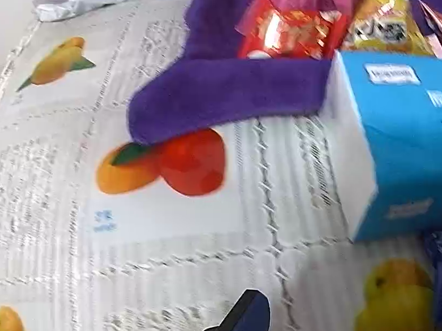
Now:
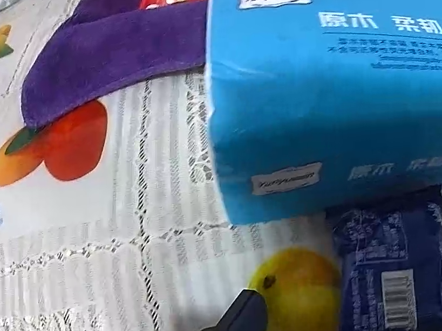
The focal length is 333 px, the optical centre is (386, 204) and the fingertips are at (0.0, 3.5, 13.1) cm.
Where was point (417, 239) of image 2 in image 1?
out of view
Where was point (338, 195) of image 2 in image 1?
[426, 221]
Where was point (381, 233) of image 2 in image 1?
out of view
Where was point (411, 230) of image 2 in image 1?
out of view
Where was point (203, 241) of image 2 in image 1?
[329, 251]
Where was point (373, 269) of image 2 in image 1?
out of view
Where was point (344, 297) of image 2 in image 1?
[438, 291]
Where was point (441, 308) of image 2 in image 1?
out of view
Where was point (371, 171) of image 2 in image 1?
out of view
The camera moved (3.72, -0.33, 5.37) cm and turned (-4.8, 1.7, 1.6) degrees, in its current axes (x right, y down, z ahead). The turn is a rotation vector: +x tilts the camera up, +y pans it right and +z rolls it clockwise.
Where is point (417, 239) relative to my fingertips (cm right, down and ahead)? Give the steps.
Match in image 1: out of view, so can't triangulate
Depth ~ 12.5 cm
Right of the camera = (x - centre x) * depth / focal length = (417 - 386) * 12.5 / 333 = 1.2 cm
Down from the camera = (y - centre y) * depth / focal length = (239 - 204) * 12.5 / 333 = 1.3 cm
Offset = (right, down, depth) - fingertips = (1.2, 1.3, 12.5) - (0.0, 3.5, 13.1) = (1.2, -2.2, -0.6) cm
If I closed now, would that point be between the fingertips? no
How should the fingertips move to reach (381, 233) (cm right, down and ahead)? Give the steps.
Match in image 1: out of view, so can't triangulate
Depth ~ 12.3 cm
Right of the camera = (x - centre x) * depth / focal length = (381 - 386) * 12.3 / 333 = -0.2 cm
Down from the camera = (y - centre y) * depth / focal length = (233 - 204) * 12.3 / 333 = 1.1 cm
Offset = (right, down, depth) - fingertips = (-0.2, 1.1, 12.3) - (0.0, 3.5, 13.1) = (-0.2, -2.4, -0.8) cm
If I closed now, would that point be between the fingertips? no
